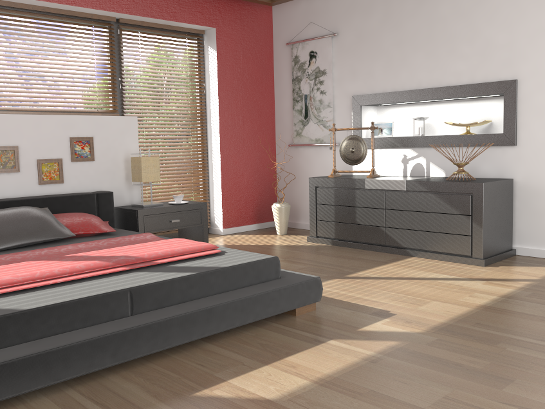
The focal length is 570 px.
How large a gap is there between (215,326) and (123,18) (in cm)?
357

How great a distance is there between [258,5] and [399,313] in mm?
4153

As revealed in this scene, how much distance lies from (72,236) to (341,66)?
10.2 ft

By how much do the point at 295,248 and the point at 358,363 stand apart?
2663 mm

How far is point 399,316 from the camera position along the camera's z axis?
9.88ft

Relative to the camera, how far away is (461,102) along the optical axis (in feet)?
16.4

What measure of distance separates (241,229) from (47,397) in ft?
13.1

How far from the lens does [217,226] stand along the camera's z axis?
19.6 feet

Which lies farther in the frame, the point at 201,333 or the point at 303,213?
the point at 303,213

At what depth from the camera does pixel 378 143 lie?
5371 millimetres

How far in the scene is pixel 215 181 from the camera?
19.5 ft

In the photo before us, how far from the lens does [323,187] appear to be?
5.21 m

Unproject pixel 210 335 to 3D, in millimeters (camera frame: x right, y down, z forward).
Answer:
(-304, 639, 2785)

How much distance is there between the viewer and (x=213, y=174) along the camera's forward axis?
19.5ft

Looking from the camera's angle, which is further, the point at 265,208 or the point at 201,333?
the point at 265,208

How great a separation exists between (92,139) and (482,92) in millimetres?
3223

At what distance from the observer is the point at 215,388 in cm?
218

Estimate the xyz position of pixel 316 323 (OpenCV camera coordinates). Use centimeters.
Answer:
(23, 61, 294)

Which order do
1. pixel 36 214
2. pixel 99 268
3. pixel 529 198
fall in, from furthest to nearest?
1. pixel 529 198
2. pixel 36 214
3. pixel 99 268

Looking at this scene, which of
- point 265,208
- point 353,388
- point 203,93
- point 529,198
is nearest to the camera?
point 353,388

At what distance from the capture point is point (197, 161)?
587cm

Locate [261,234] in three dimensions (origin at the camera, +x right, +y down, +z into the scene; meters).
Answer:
(-0.11, 0.31, 5.88)

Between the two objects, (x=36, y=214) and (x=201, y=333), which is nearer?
(x=201, y=333)
